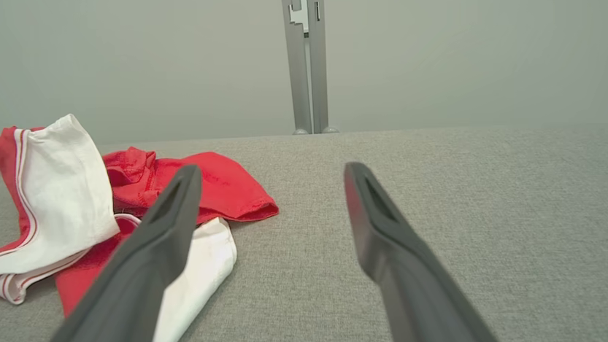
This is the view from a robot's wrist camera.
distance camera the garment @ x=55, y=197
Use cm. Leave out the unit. 29.3
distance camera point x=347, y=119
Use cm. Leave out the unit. 80.1
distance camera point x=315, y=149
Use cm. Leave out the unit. 45.3
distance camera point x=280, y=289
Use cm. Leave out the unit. 26.5
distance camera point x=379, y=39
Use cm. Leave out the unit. 70.8
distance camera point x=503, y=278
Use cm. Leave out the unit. 26.7
